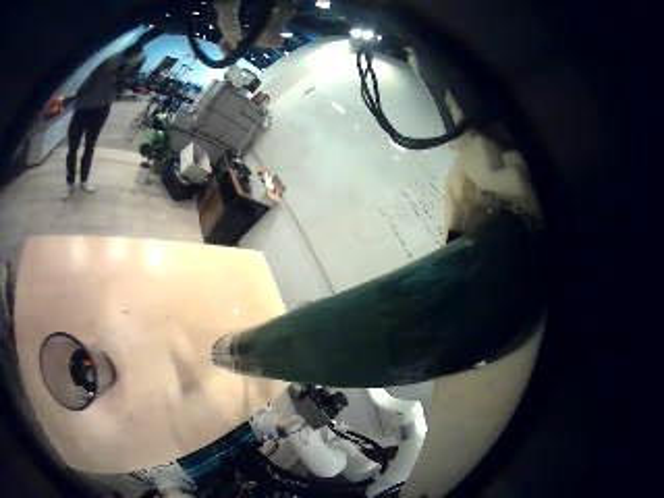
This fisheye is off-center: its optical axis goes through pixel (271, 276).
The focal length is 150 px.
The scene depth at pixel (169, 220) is one hundred forty-one centimetres.
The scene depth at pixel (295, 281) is one hundred thirty-seven centimetres.
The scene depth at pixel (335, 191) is one hundred ten centimetres.
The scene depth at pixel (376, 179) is eighty-eight centimetres.
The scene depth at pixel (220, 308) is sixty centimetres.
